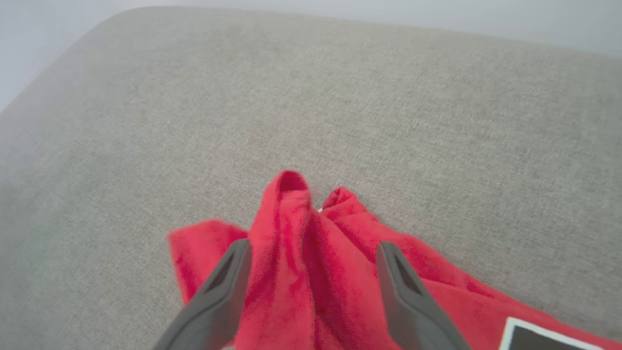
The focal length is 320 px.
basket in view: no
